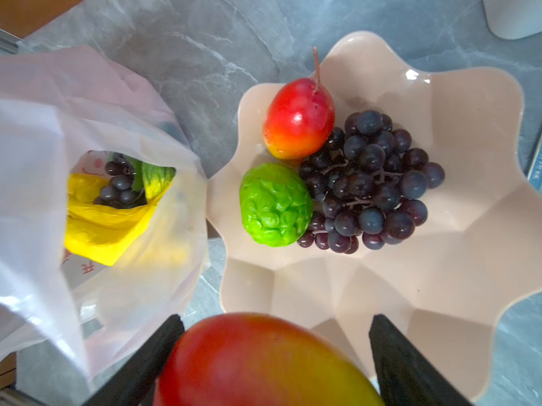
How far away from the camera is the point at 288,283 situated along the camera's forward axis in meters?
0.225

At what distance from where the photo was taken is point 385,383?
8.2 cm

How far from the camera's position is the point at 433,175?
153 millimetres

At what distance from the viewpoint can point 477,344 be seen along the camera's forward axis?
14.1 cm

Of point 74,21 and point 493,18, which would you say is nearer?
point 493,18

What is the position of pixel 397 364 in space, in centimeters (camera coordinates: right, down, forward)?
(4.1, 4.9, 7.3)

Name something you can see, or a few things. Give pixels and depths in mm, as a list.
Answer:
- mango (260, 362): 68 mm
- lime (276, 204): 177 mm
- stemmed fruit (299, 117): 160 mm

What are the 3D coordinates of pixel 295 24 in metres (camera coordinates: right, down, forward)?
(0.029, -0.190, 0.253)

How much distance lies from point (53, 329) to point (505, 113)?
10.80 inches

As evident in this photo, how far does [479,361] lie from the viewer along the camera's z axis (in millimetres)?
136

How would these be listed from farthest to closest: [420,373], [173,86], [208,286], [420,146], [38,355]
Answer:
[38,355], [173,86], [208,286], [420,146], [420,373]

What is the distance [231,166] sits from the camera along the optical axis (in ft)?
0.736

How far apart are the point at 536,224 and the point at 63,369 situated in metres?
0.676

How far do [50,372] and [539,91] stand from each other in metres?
0.789

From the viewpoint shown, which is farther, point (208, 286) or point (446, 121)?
point (208, 286)

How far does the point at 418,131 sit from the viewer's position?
0.189m

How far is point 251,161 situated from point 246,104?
51 mm

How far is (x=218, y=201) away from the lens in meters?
0.223
